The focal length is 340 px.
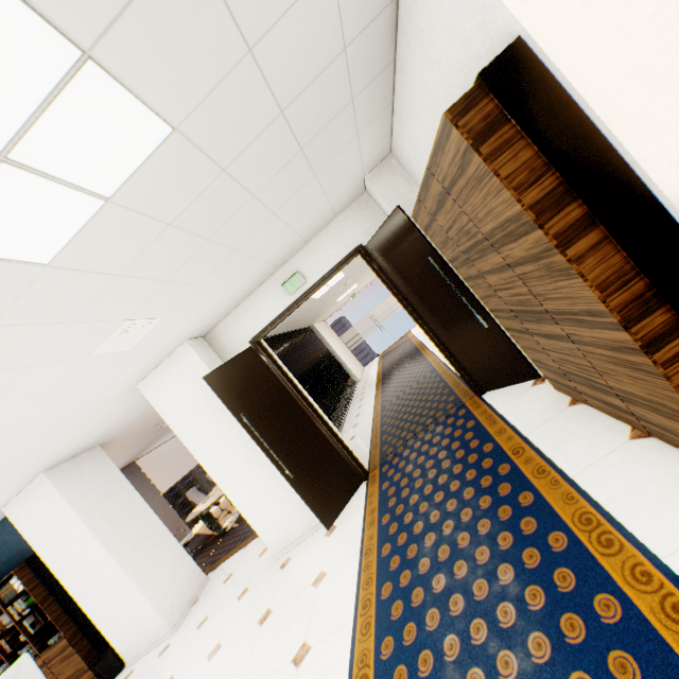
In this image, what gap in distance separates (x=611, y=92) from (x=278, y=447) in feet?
13.8

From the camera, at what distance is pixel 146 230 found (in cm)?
212

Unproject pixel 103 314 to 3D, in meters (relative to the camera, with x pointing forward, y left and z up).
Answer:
(2.57, 1.78, 0.19)

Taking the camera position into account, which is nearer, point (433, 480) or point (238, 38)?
point (238, 38)

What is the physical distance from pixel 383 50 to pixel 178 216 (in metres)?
1.74

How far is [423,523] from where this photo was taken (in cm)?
298

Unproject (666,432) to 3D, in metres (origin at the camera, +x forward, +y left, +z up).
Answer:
(1.89, -1.82, -0.52)

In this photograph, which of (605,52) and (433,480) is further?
(433,480)

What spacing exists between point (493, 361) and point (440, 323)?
29.9 inches

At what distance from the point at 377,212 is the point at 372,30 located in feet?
7.79

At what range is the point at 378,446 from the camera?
217 inches

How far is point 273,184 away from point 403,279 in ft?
6.91

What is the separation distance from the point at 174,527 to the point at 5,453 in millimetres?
8624

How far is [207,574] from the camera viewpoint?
20.1 feet

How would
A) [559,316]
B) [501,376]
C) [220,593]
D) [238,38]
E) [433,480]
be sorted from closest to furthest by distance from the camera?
[238,38] → [559,316] → [433,480] → [501,376] → [220,593]

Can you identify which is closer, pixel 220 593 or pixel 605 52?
pixel 605 52

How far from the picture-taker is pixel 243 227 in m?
2.95

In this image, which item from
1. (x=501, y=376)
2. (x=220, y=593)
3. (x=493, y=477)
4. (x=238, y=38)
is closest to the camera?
(x=238, y=38)

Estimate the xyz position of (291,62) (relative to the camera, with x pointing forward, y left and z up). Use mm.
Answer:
(1792, 255, 1464)

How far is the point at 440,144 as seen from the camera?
5.78 ft

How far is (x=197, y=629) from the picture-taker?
443 cm

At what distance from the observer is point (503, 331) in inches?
146

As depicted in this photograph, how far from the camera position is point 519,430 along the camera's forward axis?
3.18 m
